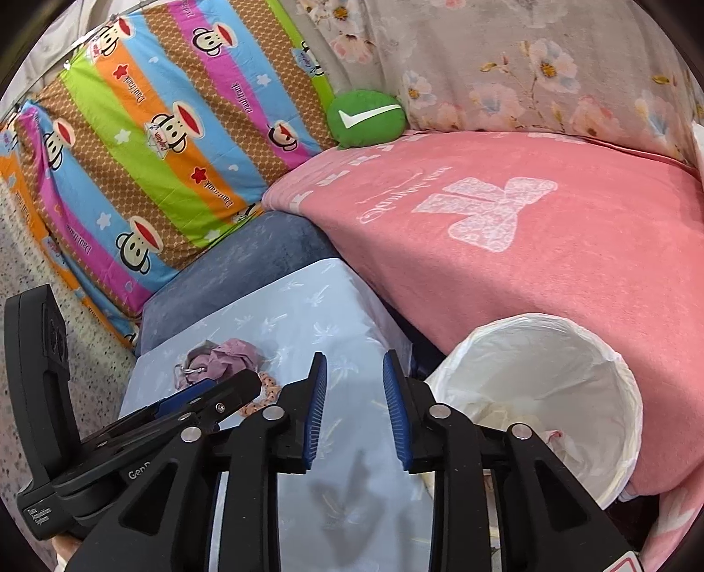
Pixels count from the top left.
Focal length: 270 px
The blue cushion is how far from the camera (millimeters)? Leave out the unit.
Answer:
804
